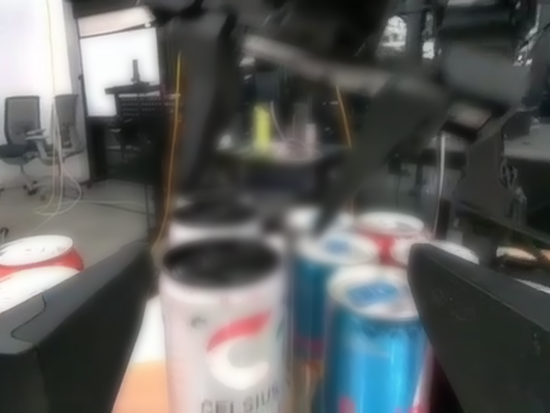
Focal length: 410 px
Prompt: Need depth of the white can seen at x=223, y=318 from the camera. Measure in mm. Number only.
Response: 167

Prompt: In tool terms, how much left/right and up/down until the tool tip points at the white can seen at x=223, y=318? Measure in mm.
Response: 17 to the left; 51 down

